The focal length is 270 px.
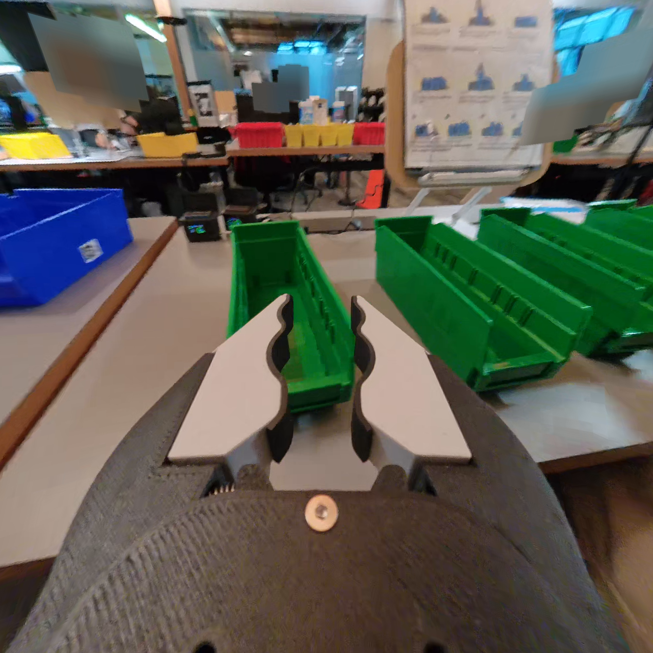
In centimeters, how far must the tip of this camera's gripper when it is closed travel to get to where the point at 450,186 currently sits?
52.1

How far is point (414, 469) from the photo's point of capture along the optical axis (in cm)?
6.4

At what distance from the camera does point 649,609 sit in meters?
0.265

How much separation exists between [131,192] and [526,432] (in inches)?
88.85

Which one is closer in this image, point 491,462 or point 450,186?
point 491,462

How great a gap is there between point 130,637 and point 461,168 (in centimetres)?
65.9

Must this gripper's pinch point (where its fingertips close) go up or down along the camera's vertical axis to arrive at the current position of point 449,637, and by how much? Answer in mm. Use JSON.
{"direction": "down", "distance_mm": 57}

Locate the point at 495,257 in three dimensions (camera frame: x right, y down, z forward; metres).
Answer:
(0.208, -0.085, 0.337)

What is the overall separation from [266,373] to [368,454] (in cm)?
3.8

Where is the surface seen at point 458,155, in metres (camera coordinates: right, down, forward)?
(0.249, -0.320, 0.514)

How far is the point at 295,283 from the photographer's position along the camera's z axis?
1.545ft

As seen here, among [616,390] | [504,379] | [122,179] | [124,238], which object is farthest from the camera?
[122,179]

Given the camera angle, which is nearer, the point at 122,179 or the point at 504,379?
the point at 504,379

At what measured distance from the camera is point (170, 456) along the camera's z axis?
6.3 centimetres

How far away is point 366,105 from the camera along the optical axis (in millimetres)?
1972

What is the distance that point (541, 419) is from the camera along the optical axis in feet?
0.899

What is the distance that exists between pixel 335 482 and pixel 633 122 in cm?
173.1

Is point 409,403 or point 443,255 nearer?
point 409,403

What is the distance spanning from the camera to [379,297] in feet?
1.467

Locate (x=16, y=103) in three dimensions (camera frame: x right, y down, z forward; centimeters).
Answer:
(-220.8, -158.6, 194.9)

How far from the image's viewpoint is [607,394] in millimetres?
299

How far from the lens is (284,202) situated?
3465 millimetres

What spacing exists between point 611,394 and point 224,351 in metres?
0.407

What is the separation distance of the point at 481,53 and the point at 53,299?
829 millimetres

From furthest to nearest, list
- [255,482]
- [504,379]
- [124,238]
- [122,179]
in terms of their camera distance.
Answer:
[122,179]
[124,238]
[504,379]
[255,482]

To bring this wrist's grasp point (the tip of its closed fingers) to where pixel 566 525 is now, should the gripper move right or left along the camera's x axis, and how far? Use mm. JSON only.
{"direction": "right", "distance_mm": 46}

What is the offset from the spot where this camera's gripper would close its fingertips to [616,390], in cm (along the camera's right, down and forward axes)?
(32.2, 8.5, 15.1)
